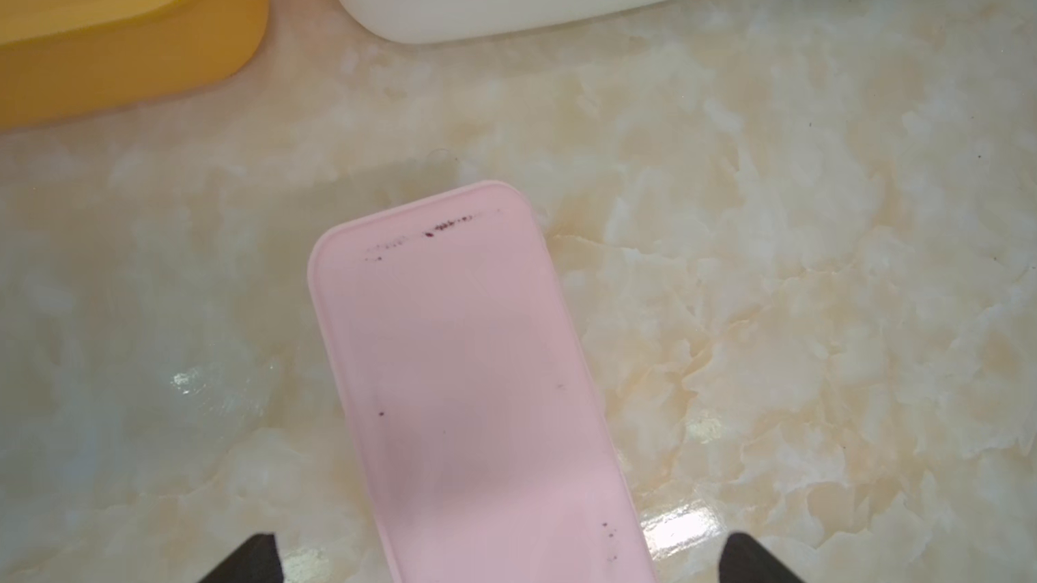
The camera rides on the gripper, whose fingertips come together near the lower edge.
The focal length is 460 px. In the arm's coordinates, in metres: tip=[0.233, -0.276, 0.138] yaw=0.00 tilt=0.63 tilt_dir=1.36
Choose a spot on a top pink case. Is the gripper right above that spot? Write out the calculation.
Top pink case: pixel (478, 414)
Going straight down, the gripper lands at: (475, 486)
Gap right in the picture ≈ 0.001 m
Gap up in the picture ≈ 0.023 m
Picture right, in the arm's axes = (cos(yaw), sin(yaw)) = (cos(0.00), sin(0.00)) = (1.000, 0.000)
Picture up, in the arm's axes = (-sin(yaw), cos(yaw)) = (0.000, 1.000)
Move = gap right × picture right + gap up × picture up = 0.001 × (1.000, 0.000) + 0.023 × (0.000, 1.000) = (0.001, 0.023) m
Goal = tip + move = (0.233, -0.276) + (0.001, 0.023) = (0.234, -0.253) m
Distance to move = √(0.001² + 0.023²) = 0.023 m
Lined up (within 0.02 m)? 0.023 ≥ 0.02, so no
